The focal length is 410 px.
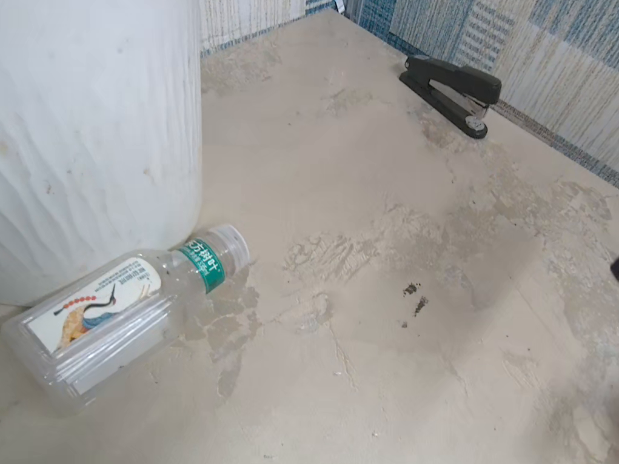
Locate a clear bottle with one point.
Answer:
(124,315)

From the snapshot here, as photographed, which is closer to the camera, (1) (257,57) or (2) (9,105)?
(2) (9,105)

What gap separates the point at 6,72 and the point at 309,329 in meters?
0.244

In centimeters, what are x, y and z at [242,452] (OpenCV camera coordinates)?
(-4.6, 14.6, 28.4)

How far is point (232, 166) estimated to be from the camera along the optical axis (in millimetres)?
456

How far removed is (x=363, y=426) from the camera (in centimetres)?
30.1

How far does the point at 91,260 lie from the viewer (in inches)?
12.11

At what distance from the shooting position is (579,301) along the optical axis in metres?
0.399

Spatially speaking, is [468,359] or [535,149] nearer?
[468,359]

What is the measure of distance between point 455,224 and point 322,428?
26.0 centimetres

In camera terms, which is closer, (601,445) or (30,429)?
(30,429)

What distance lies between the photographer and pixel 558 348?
361 mm

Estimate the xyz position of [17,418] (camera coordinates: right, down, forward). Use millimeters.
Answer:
(-191, 117, 285)

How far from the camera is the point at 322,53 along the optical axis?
0.627 metres

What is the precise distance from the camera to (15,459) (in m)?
0.271

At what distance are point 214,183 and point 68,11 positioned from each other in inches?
9.72

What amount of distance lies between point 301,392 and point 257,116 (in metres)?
0.323

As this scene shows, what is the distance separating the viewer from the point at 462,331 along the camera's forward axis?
1.188 feet
